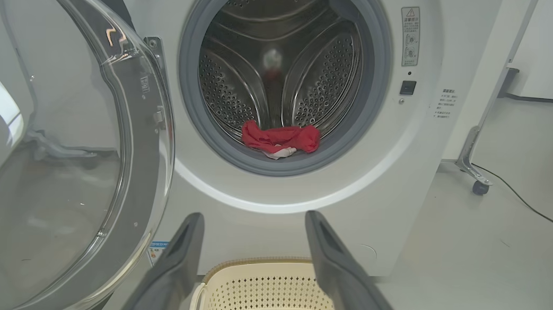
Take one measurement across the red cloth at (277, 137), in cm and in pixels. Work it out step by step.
Physical size ~ 14.7 cm
Edges: (242, 135), (319, 141)
Apparent size = sqrt((319 - 242)**2 + (141 - 135)**2) = 77 px
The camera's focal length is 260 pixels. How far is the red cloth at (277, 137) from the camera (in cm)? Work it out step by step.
Depth = focal length * physical size / apparent size = 260 * 14.7 / 77 = 49.6 cm
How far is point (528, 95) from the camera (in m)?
2.283
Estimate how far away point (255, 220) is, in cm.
49.6
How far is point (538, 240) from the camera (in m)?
0.737
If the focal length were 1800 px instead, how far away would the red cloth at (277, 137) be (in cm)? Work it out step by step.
Depth = focal length * physical size / apparent size = 1800 * 14.7 / 77 = 343.6 cm
